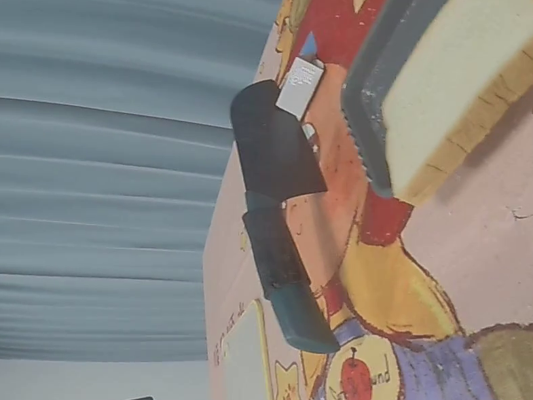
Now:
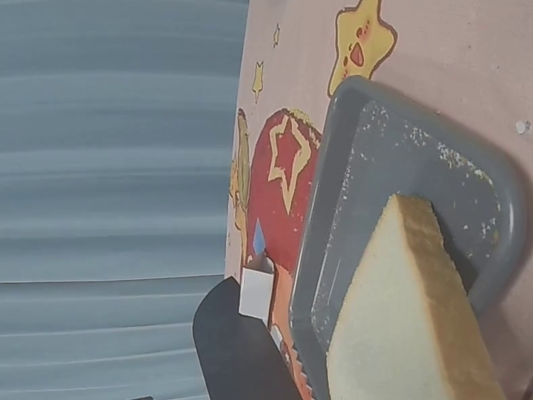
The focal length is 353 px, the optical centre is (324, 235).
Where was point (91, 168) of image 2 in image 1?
out of view
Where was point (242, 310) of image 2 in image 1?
[279, 104]
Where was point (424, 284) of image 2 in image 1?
out of view
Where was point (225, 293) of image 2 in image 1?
[263, 90]
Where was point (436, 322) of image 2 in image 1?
out of view
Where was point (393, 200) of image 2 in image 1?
out of view
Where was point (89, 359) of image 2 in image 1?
[77, 193]
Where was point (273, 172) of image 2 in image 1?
out of view
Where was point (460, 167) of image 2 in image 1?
out of view
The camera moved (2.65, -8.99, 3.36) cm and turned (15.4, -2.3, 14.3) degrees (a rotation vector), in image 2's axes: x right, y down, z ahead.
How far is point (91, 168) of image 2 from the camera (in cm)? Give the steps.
Match in image 1: out of view, so can't triangulate
Depth: about 84.8 cm
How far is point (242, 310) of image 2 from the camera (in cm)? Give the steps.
Match in image 1: (279, 104)
Lens distortion: too large to triangulate
Depth: about 30.4 cm
